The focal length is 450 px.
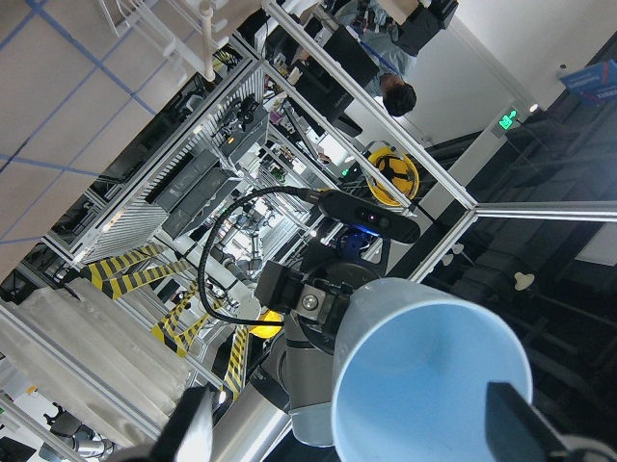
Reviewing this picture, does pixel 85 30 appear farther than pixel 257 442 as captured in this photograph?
Yes

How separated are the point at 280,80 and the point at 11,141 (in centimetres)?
131.3

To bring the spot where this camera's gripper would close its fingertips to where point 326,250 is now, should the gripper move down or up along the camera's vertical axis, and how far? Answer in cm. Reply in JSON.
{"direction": "up", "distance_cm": 4.2}

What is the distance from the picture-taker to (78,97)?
86.7 cm

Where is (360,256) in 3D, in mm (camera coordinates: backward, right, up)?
(-370, 41, -20)

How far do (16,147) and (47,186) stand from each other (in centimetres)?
26.0

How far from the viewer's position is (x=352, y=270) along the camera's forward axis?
0.35m

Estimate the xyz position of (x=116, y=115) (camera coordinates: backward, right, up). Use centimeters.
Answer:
(-107.6, -46.9, 28.2)

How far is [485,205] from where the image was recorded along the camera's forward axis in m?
1.36

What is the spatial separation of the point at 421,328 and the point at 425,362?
0.02 m

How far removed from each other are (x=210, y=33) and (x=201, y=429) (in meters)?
0.64

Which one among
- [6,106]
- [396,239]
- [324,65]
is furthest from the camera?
[324,65]

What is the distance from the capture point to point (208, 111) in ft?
6.18

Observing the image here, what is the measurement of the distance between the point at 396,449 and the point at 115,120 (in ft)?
3.56

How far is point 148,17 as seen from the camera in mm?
791

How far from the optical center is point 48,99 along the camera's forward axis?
786 mm

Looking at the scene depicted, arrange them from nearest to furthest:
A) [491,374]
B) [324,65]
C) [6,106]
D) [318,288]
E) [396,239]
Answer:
1. [491,374]
2. [318,288]
3. [396,239]
4. [6,106]
5. [324,65]

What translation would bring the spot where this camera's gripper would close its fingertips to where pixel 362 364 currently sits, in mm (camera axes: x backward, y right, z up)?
(-109, 18, -22)

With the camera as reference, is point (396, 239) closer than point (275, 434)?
Yes

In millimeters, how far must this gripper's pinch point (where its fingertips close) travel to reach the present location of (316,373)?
311

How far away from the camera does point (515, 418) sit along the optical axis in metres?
0.12

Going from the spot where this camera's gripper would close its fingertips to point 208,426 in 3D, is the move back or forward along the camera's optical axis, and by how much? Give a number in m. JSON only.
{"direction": "back", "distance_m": 0.018}

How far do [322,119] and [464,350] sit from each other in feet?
5.93

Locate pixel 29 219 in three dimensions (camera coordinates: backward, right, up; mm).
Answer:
(-1123, -709, 32)

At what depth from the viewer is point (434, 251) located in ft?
4.67

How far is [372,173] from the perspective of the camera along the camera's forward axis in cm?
195.9

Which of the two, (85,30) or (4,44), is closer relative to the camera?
(4,44)
